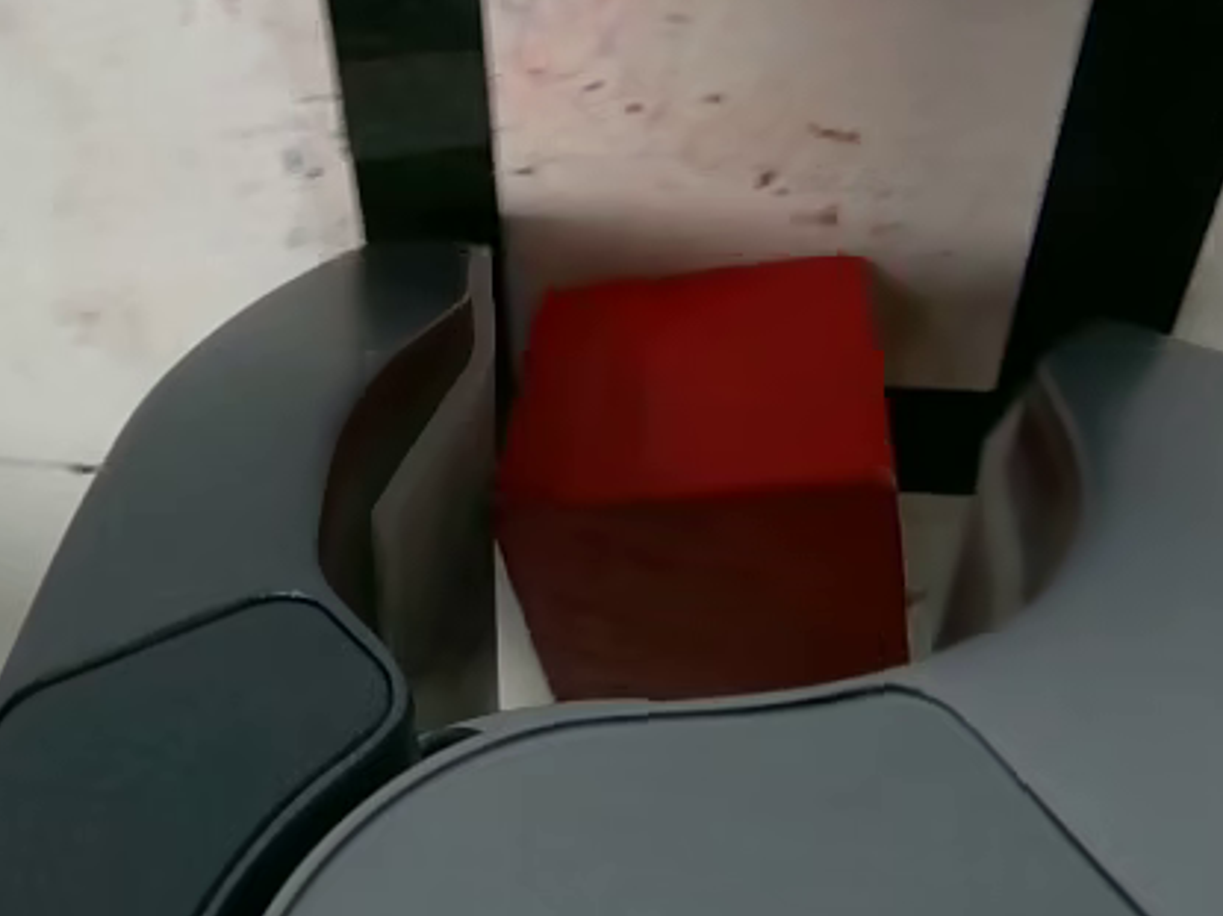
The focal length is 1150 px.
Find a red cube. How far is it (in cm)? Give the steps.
Position in the image: (699, 493)
Edge pixels: (498, 504), (891, 464)
Apparent size = sqrt((891 - 498)**2 + (504 - 464)**2) = 395 px
True size ~ 3.7 cm
Distance from the camera = focal length * true size / apparent size = 1150 * 3.7 / 395 = 10.8 cm
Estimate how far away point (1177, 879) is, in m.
0.05
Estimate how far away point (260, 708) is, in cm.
7.0
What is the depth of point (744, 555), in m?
0.11
